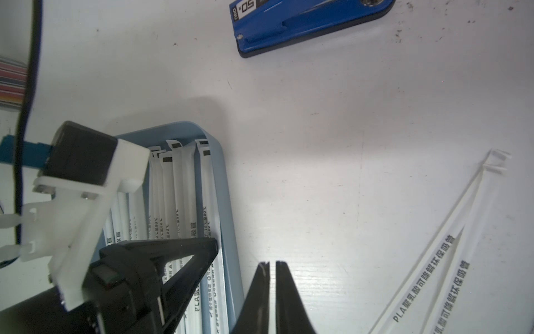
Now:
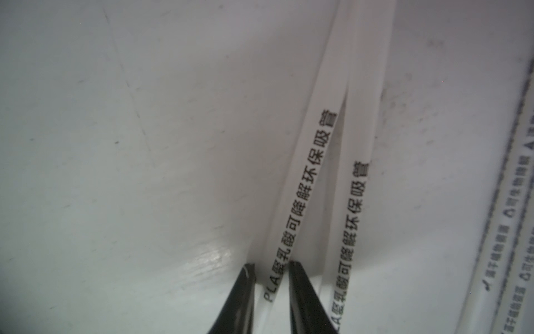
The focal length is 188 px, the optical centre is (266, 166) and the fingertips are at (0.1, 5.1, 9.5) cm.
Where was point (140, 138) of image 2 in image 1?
[355, 214]
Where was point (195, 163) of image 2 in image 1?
[376, 233]
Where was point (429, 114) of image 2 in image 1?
[503, 247]
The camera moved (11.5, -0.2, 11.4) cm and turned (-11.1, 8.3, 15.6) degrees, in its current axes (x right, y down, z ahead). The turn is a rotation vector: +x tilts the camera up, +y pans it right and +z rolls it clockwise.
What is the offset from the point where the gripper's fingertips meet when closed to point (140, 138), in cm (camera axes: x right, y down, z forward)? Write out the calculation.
In image 1: (355, 214)
Lens distortion: small
Without the rotation = (355, 214) rotated by (11.1, -8.3, -15.6) degrees = (327, 155)
Shift in x = 327 - 140 = 187 px
Pixels from centre = 327 - 266 = 61 px
Depth = (focal length * move right - pixels from centre * move ahead) / shift = (188 * 11.5 - 61 * 11.4) / 187 = (2162 - 695.4) / 187 = 1466.6 / 187 = 7.8 cm
Right of the camera = (x - centre x) * depth / focal length = (140 - 266) * 7.8 / 188 = -5.2 cm
Down from the camera = (y - centre y) * depth / focal length = (138 - 166) * 7.8 / 188 = -1.2 cm
From the fingertips = (right, down, depth) - fingertips = (-5.2, -1.2, 7.8) - (0.1, 5.1, 9.5) = (-5.3, -6.3, -1.7) cm
Between the fingers? no
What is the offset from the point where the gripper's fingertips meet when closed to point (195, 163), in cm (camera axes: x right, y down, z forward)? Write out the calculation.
In image 1: (376, 233)
Lens distortion: small
Without the rotation = (376, 233) rotated by (11.1, -8.3, -15.6) degrees = (347, 166)
Shift in x = 347 - 195 = 152 px
Pixels from centre = 347 - 266 = 81 px
Depth = (focal length * move right - pixels from centre * move ahead) / shift = (188 * 11.5 - 81 * 11.4) / 152 = (2162 - 923.4) / 152 = 1238.6 / 152 = 8.1 cm
Right of the camera = (x - centre x) * depth / focal length = (195 - 266) * 8.1 / 188 = -3.1 cm
Down from the camera = (y - centre y) * depth / focal length = (163 - 166) * 8.1 / 188 = -0.1 cm
From the fingertips = (right, down, depth) - fingertips = (-3.1, -0.1, 8.1) - (0.1, 5.1, 9.5) = (-3.2, -5.2, -1.4) cm
Between the fingers? no
